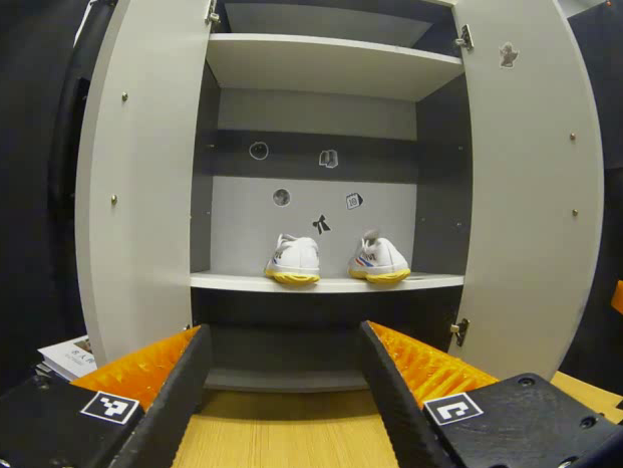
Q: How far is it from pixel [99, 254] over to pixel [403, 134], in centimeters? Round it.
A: ~71 cm
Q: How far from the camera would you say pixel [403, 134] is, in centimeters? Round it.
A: ~73 cm
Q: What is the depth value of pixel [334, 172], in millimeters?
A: ~725 mm
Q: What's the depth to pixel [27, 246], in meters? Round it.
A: ~0.64 m
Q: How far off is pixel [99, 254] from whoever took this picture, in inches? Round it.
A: ~9 in
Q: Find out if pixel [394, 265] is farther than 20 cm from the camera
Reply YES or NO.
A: YES
